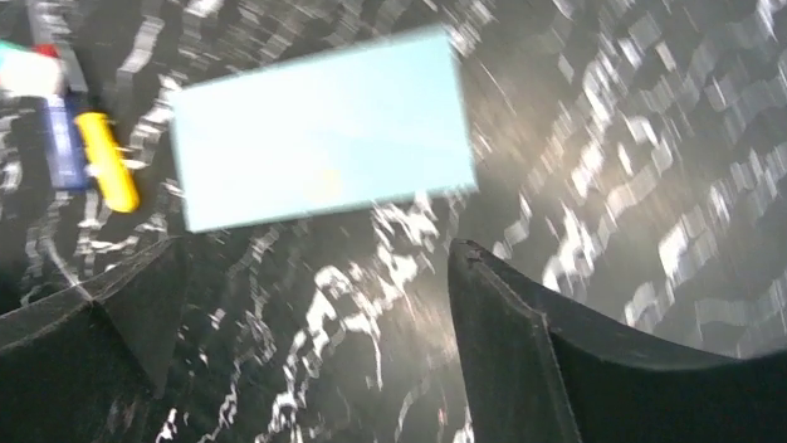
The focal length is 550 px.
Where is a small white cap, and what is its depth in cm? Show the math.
Pixel: (30, 72)
Edge pixels: (29, 94), (31, 52)
Apparent span = √((31 − 29)² + (94 − 52)²) = 42 px
Real span ≈ 1.8 cm
Depth = focal length × real span ÷ apparent span = 550 × 1.8 ÷ 42 = 23.6 cm
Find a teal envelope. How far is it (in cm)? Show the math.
Pixel: (326, 132)
Edge pixels: (175, 155), (462, 107)
Apparent span = √((462 − 175)² + (155 − 107)²) = 291 px
Real span ≈ 22.2 cm
Depth = focal length × real span ÷ apparent span = 550 × 22.2 ÷ 291 = 42.0 cm
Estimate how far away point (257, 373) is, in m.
0.42
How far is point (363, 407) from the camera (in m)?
0.40
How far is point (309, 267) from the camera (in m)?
0.41
